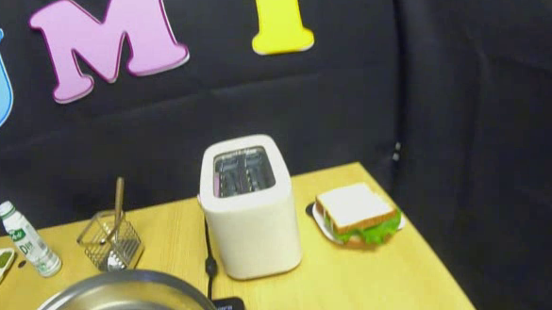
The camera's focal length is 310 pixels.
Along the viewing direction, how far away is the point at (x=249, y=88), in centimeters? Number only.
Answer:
78.4
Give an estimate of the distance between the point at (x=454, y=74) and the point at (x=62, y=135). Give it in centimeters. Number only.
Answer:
109.4
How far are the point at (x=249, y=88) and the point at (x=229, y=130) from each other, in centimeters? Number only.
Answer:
14.2
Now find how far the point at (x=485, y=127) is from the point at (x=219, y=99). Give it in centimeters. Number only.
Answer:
73.0
